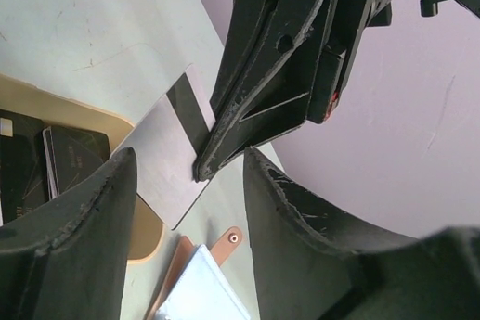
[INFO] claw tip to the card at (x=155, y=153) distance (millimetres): 33
